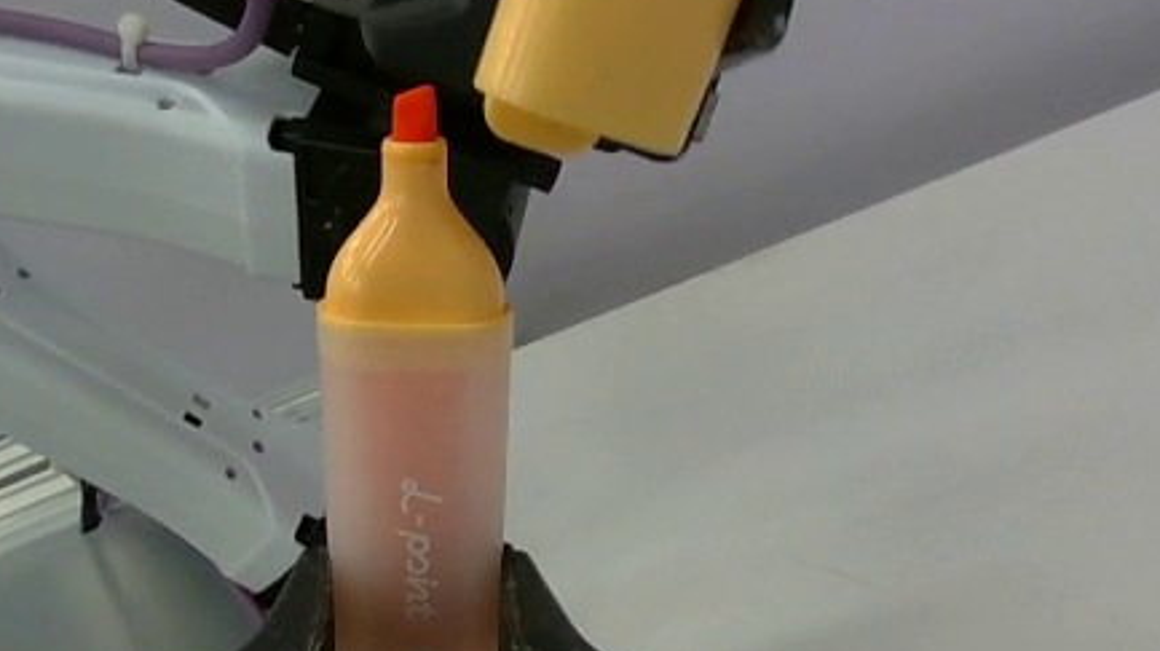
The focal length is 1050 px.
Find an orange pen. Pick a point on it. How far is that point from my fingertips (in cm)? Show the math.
Where the fingertips would meet: pixel (424, 580), depth ≈ 14.9 cm
Orange pen: pixel (416, 322), depth ≈ 12.0 cm
Ahead = object depth - fingertip depth = 12.0 - 14.9 = -2.9 cm
Right of the fingertips ≈ 0.0 cm
Down from the fingertips ≈ -3.3 cm
Straight-line distance = sqrt(ahead^2 + right^2 + down^2) = sqrt((-2.9)^2 + 0.0^2 + (-3.3)^2) = 4.4 cm
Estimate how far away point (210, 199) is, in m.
0.307
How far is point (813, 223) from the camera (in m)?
0.752
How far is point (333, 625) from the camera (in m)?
0.131
